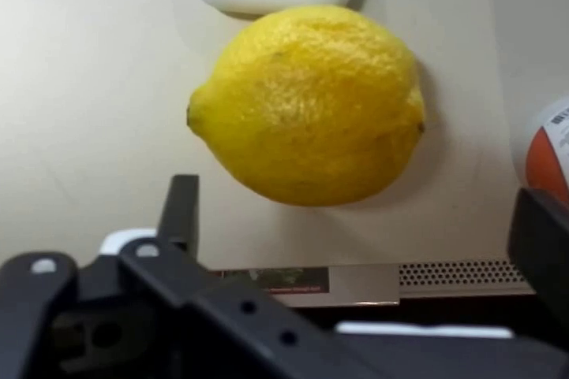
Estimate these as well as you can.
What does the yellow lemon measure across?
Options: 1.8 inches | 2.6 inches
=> 2.6 inches
